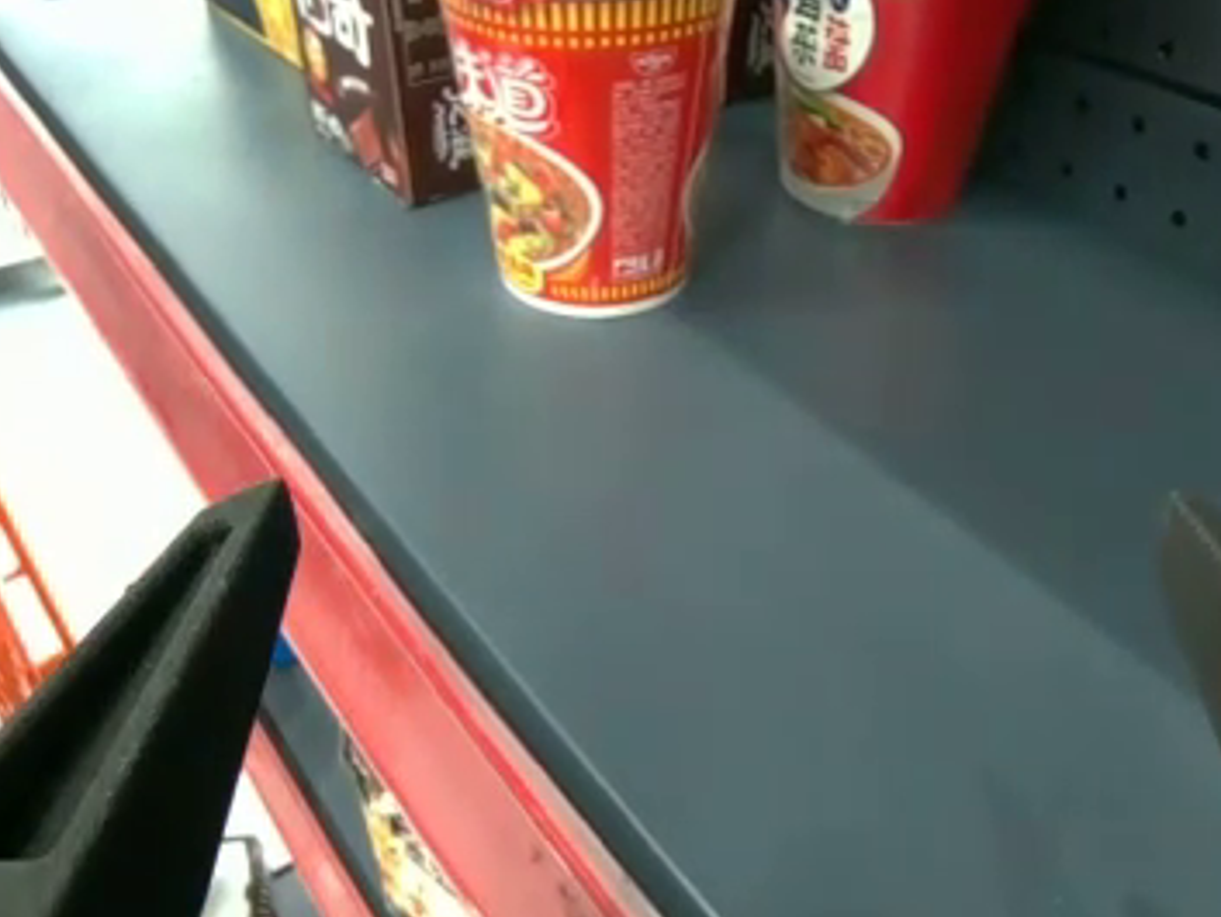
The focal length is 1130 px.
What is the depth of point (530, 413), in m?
0.349
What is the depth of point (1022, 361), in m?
0.371
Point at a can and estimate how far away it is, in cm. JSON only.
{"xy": [901, 8], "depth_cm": 39.2}
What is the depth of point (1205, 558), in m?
0.111
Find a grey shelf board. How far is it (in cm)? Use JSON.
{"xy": [762, 517], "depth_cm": 31.6}
